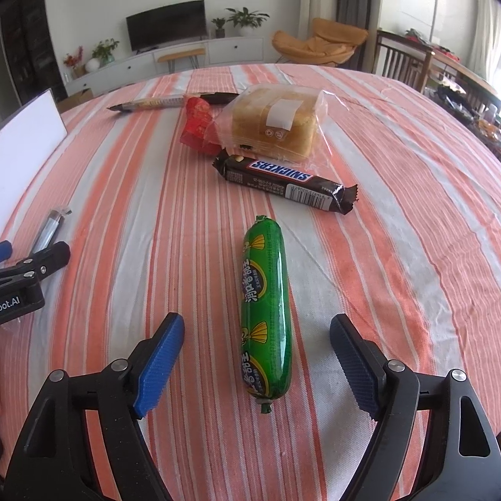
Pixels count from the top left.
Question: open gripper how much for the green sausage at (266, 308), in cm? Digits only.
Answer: 2.3

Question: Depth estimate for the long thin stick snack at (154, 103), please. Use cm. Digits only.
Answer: 27.2

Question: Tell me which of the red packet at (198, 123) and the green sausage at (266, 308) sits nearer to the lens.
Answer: green sausage

